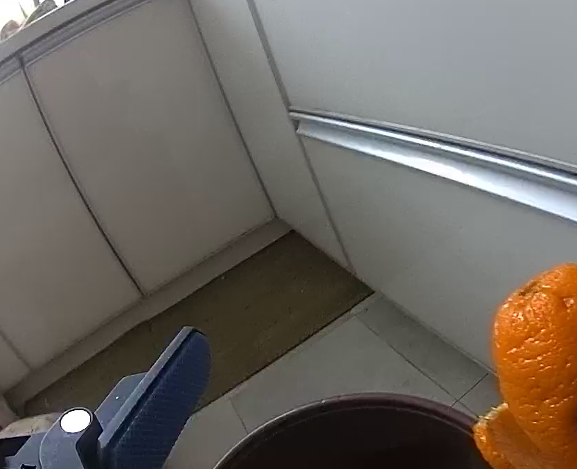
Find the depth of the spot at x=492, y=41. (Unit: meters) 0.227 meters.
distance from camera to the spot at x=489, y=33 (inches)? The depth is 8.9 inches.
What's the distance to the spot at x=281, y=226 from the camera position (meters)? Somewhere near 1.152 meters.
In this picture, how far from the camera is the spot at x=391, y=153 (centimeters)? It's roughly 41.5 centimeters from the lens.
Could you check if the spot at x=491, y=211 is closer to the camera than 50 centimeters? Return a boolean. true
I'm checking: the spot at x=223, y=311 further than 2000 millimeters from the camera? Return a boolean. false
